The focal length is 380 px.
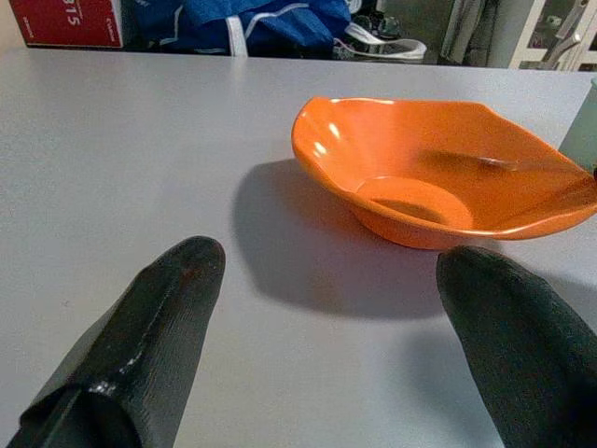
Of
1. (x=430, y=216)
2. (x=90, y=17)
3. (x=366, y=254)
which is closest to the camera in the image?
(x=366, y=254)

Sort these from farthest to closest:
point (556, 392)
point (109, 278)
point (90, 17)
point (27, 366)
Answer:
point (90, 17)
point (109, 278)
point (27, 366)
point (556, 392)

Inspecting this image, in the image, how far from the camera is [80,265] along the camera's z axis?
21.1 cm

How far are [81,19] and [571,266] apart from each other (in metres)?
0.744

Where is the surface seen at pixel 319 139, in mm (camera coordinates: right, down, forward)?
(12, -62, 276)

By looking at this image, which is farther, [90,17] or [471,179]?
[90,17]

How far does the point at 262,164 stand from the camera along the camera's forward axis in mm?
322

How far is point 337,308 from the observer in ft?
0.651

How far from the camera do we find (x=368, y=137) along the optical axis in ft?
1.030

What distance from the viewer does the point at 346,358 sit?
173 millimetres

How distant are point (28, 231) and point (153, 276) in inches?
8.27

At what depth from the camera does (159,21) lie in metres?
0.639

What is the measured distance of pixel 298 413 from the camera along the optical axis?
0.492 feet

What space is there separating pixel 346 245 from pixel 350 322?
0.207 ft

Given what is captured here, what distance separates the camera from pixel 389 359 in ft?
0.573

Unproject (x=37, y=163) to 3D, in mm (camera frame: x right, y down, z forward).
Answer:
(-213, -49, 302)

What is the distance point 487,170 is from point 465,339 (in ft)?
0.773

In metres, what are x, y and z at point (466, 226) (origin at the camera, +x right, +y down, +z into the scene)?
(0.117, 0.002, 0.269)

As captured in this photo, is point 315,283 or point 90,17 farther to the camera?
point 90,17

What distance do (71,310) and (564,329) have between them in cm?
20.2

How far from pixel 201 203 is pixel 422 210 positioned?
16.2 cm

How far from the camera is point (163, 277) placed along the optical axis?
75 millimetres

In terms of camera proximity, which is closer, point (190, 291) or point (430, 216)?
point (190, 291)
